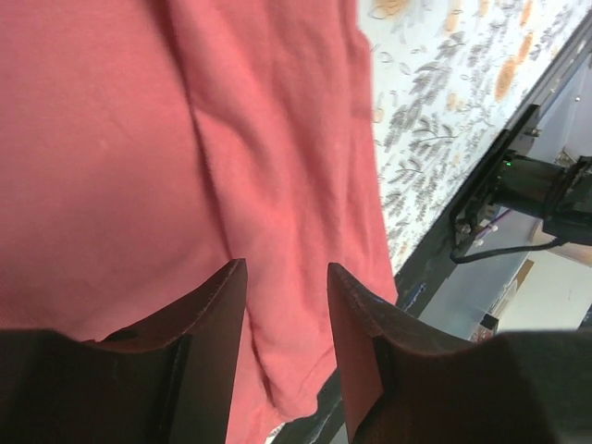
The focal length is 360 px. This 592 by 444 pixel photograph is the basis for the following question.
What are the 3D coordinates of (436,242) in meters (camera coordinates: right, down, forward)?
(0.158, 0.019, 0.388)

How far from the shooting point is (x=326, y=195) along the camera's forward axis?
19.0 centimetres

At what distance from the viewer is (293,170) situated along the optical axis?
0.17 meters

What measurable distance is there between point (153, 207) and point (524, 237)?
76.7cm

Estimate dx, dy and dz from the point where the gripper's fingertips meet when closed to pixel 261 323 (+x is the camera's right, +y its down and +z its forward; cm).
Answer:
(-1.4, 3.7, 5.4)

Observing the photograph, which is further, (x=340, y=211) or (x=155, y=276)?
(x=340, y=211)

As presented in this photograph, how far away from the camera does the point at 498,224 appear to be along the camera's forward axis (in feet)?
1.71

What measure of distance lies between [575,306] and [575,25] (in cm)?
219.9

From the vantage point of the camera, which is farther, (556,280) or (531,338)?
(556,280)

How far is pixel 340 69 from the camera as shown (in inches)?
5.78

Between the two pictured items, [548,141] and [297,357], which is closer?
[297,357]

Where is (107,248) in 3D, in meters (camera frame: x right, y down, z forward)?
(-0.067, 0.009, 0.134)

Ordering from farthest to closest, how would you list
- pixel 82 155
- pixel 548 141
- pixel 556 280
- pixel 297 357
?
pixel 556 280, pixel 548 141, pixel 297 357, pixel 82 155

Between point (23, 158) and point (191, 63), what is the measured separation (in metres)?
0.06

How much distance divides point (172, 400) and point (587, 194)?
0.43 m

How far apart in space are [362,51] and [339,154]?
51 mm

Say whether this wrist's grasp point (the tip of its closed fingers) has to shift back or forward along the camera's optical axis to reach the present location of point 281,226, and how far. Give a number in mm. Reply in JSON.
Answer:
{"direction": "forward", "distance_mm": 35}

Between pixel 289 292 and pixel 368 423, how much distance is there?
5.64 inches

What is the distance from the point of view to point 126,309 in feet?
0.49

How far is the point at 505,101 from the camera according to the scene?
37.0 centimetres

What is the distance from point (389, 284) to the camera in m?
0.31

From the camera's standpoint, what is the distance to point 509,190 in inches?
15.99

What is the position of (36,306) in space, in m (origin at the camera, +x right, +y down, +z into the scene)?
(-0.087, 0.028, 0.124)

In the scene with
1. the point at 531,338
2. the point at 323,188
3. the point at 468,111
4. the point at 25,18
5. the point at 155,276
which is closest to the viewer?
the point at 531,338

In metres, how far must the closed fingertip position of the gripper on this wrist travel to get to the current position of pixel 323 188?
0.06

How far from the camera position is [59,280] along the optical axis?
126 millimetres

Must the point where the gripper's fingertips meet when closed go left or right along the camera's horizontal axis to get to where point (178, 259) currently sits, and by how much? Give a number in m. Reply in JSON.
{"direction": "left", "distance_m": 0.047}
